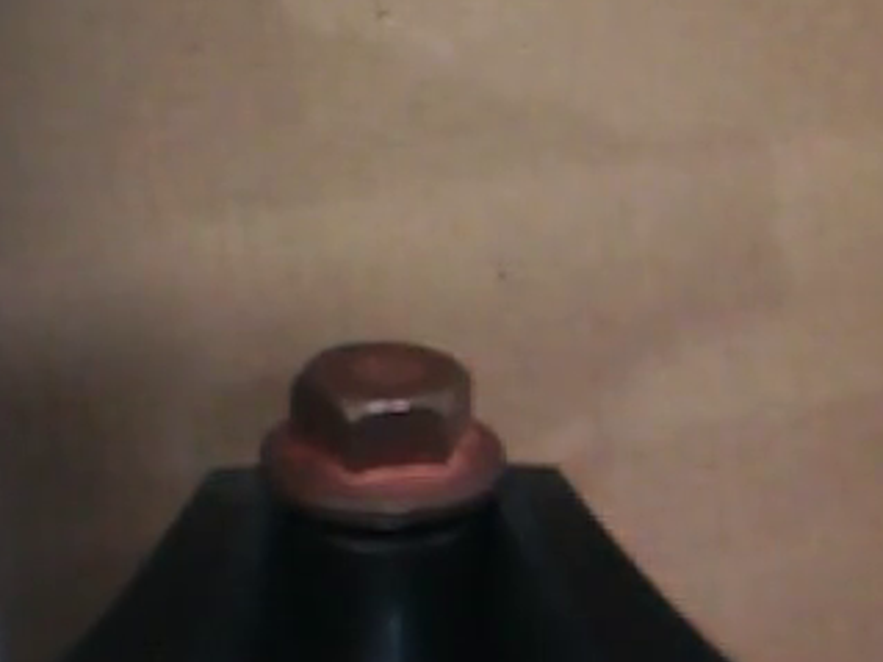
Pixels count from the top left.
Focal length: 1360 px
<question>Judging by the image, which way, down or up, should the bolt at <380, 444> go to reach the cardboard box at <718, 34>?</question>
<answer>up</answer>
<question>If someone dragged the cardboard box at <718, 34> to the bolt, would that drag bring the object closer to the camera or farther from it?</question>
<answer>closer</answer>
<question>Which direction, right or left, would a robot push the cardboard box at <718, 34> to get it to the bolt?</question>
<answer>left</answer>
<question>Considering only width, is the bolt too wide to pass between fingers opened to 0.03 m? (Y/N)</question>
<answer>N</answer>
